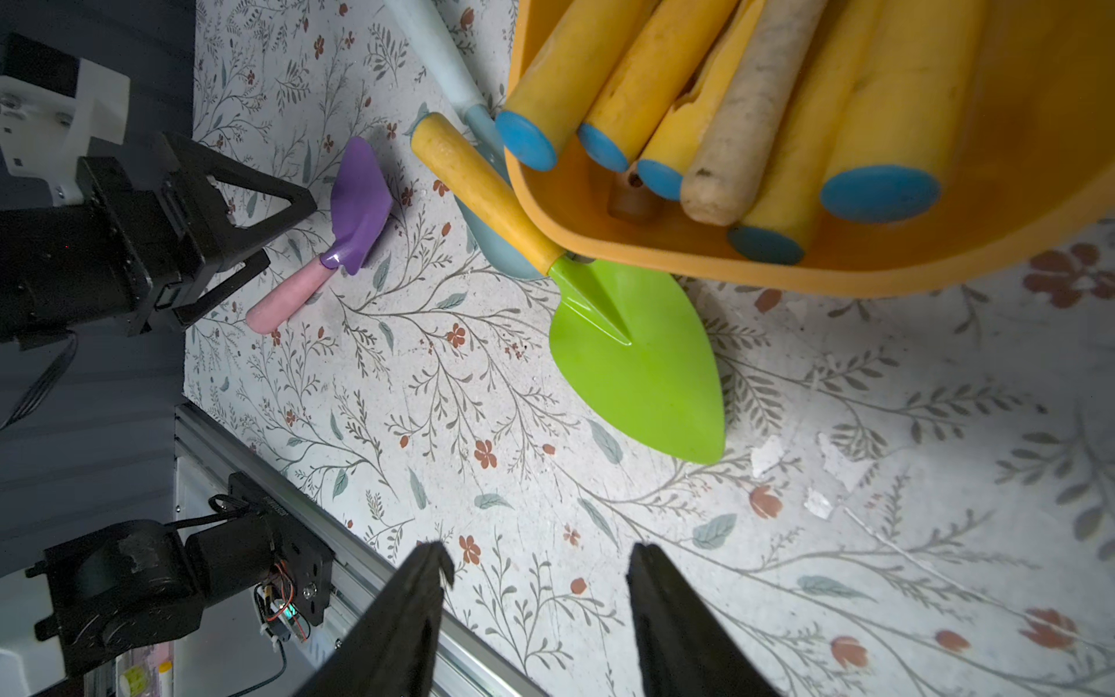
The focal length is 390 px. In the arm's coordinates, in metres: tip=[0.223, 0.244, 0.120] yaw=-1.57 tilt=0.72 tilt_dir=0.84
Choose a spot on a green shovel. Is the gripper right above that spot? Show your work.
Green shovel: pixel (629, 342)
Going straight down, the gripper lands at: (663, 458)
Gap right in the image ≈ -0.020 m
Gap up in the image ≈ 0.050 m
Image right, in the arm's axes = (cos(yaw), sin(yaw)) = (cos(-1.57), sin(-1.57)) = (0.001, -1.000)
Image up, in the arm's axes = (-sin(yaw), cos(yaw)) = (1.000, 0.001)
Move = gap right · image right + gap up · image up = -0.020 · (0.001, -1.000) + 0.050 · (1.000, 0.001) = (0.050, 0.020) m
New position = tip + move = (0.223, 0.244) + (0.050, 0.020) = (0.273, 0.264) m
Length of the move = √(0.050² + 0.020²) = 0.054 m
Lined up (within 0.02 m)? 0.054 ≥ 0.02, so no
